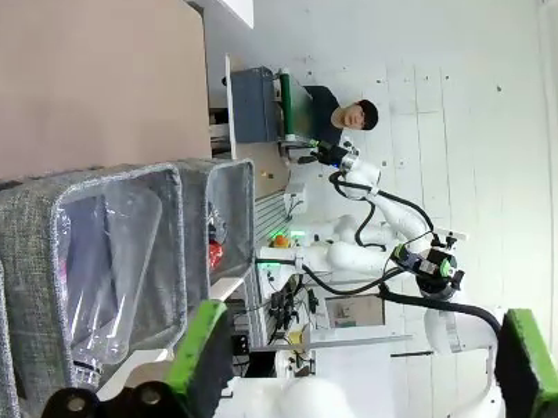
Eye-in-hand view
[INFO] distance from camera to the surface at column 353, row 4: 11.9 ft
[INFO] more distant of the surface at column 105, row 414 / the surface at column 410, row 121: The surface at column 410, row 121
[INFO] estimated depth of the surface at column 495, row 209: 12.0 ft
